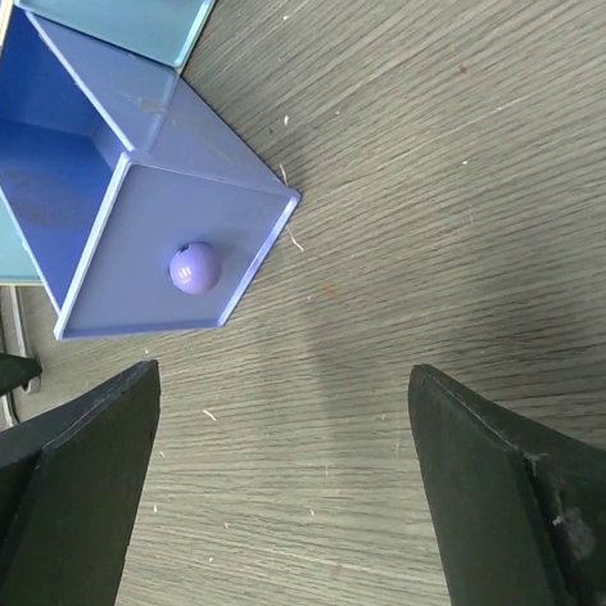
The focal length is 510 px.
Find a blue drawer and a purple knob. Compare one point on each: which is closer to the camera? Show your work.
Blue drawer: pixel (126, 182), depth ≈ 14.8 cm
Purple knob: pixel (195, 268), depth ≈ 18.0 cm
Compare the depths: 14.8 < 18.0
Answer: blue drawer
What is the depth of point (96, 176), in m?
0.273
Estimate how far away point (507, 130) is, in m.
0.145
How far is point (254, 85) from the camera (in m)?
0.216
